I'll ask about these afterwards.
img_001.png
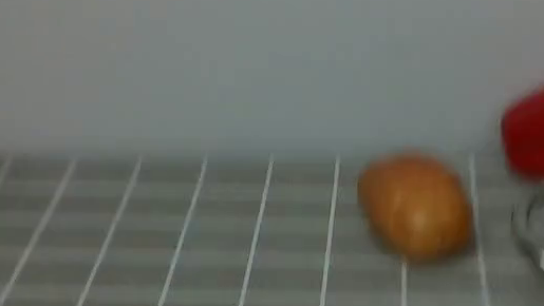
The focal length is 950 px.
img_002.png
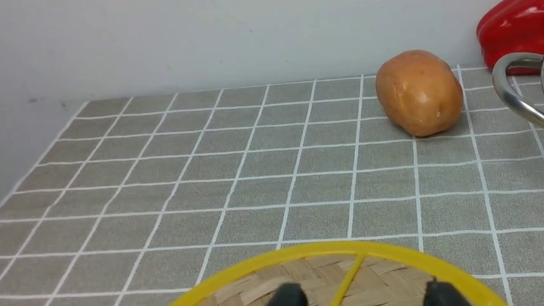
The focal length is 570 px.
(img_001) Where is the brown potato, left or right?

Right

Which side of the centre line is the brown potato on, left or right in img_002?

Right

